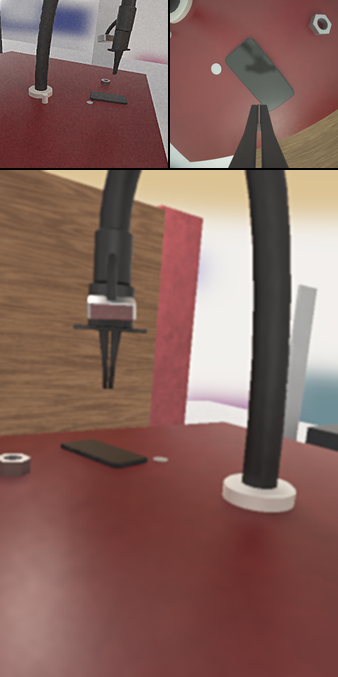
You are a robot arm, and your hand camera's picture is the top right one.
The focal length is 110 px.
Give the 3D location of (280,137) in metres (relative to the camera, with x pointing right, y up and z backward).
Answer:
(0.069, -0.140, -0.261)

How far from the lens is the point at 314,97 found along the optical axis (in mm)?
223

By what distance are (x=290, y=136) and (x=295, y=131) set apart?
1.541 feet

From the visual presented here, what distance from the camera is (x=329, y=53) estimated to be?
0.632 ft

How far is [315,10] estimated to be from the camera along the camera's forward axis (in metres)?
0.17

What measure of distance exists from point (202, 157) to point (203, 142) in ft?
0.34

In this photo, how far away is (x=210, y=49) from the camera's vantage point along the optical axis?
8.16 inches

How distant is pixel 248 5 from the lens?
0.18 meters

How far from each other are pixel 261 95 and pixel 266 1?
0.19 metres

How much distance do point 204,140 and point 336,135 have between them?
2.048 feet

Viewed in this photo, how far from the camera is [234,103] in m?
0.24

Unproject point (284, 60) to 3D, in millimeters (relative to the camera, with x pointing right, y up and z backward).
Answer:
(59, 46, -205)

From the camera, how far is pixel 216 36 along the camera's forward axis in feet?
0.65

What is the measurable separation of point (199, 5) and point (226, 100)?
223mm

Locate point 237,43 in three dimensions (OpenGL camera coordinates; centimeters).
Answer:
(-3.1, 7.8, -20.1)

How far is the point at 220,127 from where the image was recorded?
0.26 meters

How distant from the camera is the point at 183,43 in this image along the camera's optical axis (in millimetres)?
205
